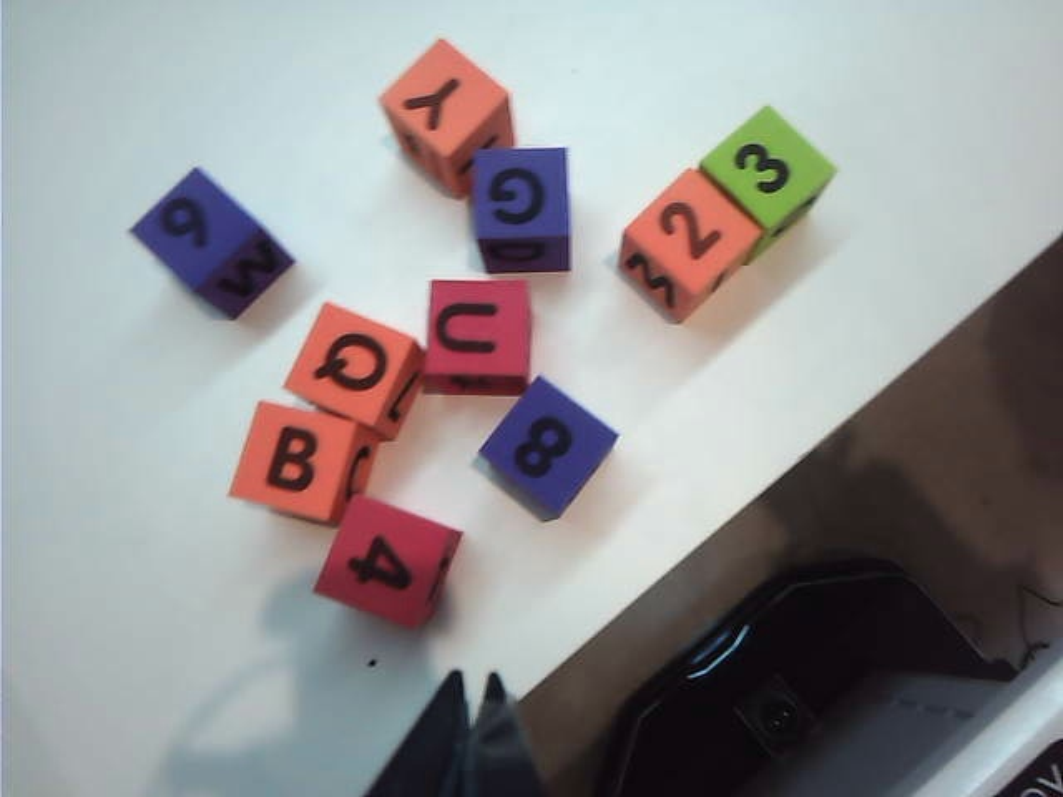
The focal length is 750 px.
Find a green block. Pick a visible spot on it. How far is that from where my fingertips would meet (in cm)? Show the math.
Where the fingertips would meet: pixel (471, 702), depth ≈ 9.5 cm
Green block: pixel (773, 173), depth ≈ 39.0 cm
Ahead = object depth - fingertip depth = 39.0 - 9.5 = 29.5 cm
Right of the fingertips ≈ 12.6 cm
Down from the fingertips ≈ -15.5 cm
Distance = √(ahead² + right² + down²) = √(29.5² + 12.6² + (-15.5)²) = 35.6 cm
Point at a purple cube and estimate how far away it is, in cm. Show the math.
Position in the image: (196, 231)
Edge pixels: (180, 277), (244, 212)
Size in the image = √((244 - 180)² + (277 - 212)²) = 91 px
True size ≈ 4.7 cm
Depth = focal length × true size / size in the image = 750 × 4.7 / 91 = 38.7 cm
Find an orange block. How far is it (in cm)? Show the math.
Position in the image: (449, 112)
Edge pixels: (412, 157), (488, 76)
Size in the image = √((488 - 412)² + (157 - 76)²) = 111 px
True size ≈ 6.4 cm
Depth = focal length × true size / size in the image = 750 × 6.4 / 111 = 43.2 cm
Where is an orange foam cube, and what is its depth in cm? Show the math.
Position in the image: (304, 460)
Edge pixels: (244, 443), (366, 481)
Size in the image = √((366 - 244)² + (481 - 443)²) = 128 px
True size ≈ 6.4 cm
Depth = focal length × true size / size in the image = 750 × 6.4 / 128 = 37.5 cm
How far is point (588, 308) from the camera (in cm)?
43.1
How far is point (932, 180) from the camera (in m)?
0.439
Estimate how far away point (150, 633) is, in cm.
40.6
